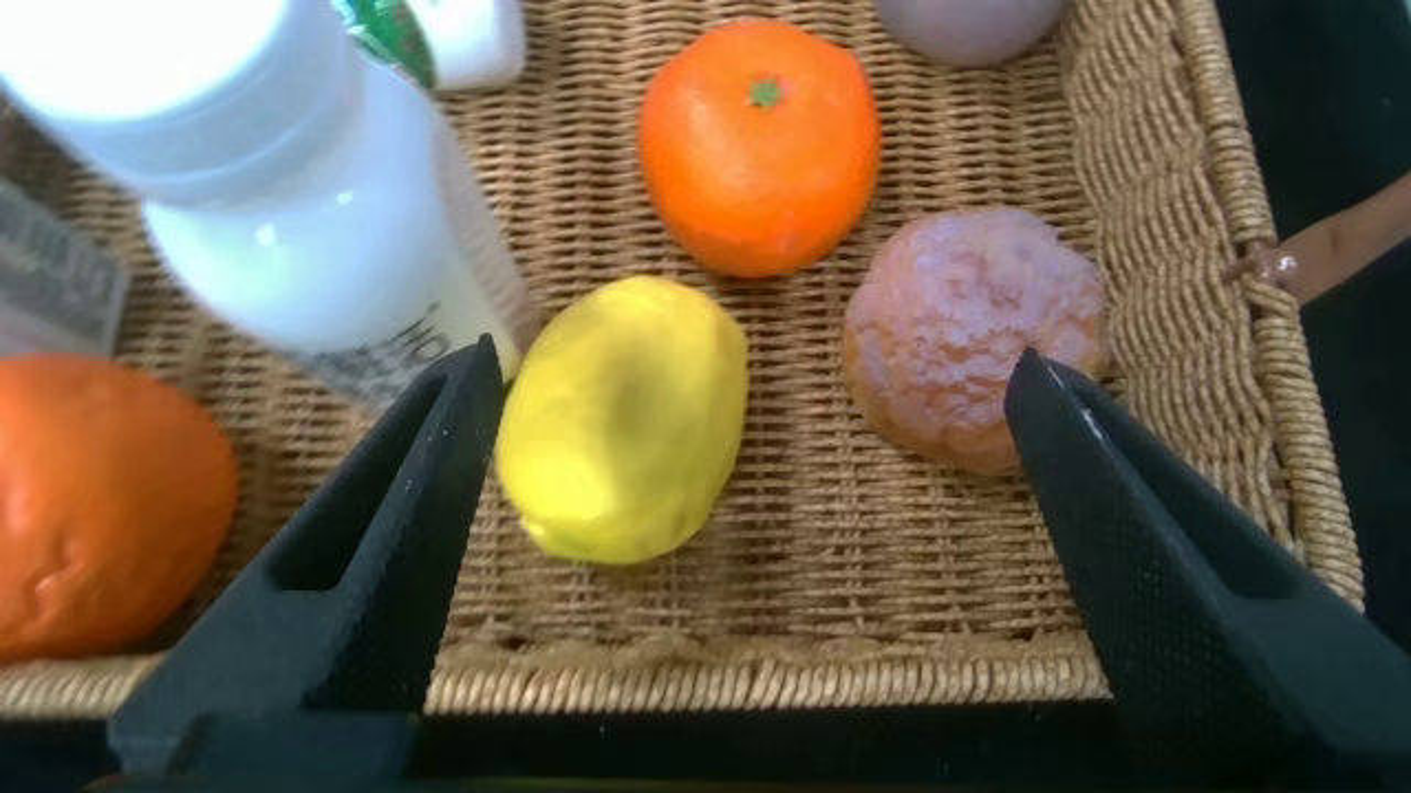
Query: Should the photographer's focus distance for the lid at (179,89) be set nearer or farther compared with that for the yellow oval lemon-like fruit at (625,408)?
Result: nearer
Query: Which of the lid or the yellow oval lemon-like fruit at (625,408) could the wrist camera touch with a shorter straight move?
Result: the lid
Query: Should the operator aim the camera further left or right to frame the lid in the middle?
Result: left
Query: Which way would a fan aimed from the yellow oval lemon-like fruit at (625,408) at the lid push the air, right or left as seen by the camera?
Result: left
